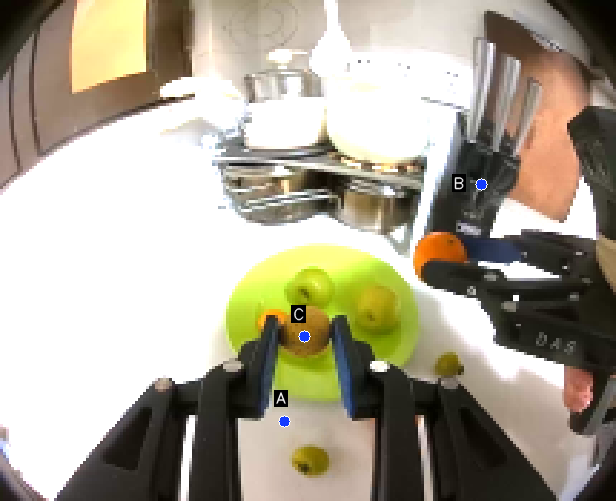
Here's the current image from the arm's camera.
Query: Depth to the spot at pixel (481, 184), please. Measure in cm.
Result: 23.5
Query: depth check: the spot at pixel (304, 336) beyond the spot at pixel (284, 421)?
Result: Nope
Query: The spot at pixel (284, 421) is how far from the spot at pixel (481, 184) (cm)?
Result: 35.4
